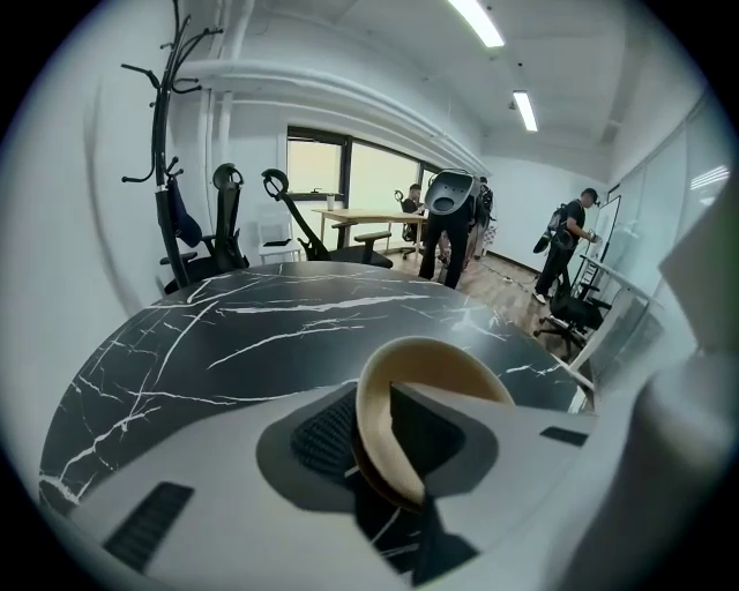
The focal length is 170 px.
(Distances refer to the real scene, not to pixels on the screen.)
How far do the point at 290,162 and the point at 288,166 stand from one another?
66mm

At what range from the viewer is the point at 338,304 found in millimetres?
290

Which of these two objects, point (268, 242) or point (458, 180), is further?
point (268, 242)

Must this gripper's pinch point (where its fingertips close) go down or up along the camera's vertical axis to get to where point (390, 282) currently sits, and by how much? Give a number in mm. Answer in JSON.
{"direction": "up", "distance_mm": 84}

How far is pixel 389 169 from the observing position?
8.472ft

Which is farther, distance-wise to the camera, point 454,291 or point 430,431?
point 454,291

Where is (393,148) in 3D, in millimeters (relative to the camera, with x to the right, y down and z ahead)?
(409, -2467, 2373)

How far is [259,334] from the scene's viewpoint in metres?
0.210

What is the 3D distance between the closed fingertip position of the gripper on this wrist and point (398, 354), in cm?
2.3

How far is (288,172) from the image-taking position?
1797 millimetres

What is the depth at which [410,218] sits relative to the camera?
2.044 m

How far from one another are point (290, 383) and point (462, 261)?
1.682 meters

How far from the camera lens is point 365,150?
7.193ft

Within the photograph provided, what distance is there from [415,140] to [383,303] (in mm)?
3293

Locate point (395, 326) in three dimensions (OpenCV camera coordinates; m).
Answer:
(0.040, 0.045, 0.254)

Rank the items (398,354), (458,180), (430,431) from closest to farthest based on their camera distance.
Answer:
(430,431)
(398,354)
(458,180)

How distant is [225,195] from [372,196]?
2.362m

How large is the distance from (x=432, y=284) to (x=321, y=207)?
2423 millimetres

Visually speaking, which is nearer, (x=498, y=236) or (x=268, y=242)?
(x=268, y=242)

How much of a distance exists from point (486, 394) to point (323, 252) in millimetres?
1083

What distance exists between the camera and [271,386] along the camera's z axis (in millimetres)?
152

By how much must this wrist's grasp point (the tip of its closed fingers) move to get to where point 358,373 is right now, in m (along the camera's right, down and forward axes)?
(-0.019, 0.031, 0.069)

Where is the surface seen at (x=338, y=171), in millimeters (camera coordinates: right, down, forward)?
(-431, -1812, 2191)

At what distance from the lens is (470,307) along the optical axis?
0.317 m

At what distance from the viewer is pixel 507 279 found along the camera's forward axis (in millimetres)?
2513

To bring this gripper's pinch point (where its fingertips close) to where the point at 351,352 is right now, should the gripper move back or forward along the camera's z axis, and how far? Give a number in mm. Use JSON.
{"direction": "forward", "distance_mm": 93}

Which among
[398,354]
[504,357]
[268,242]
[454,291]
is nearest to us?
[398,354]
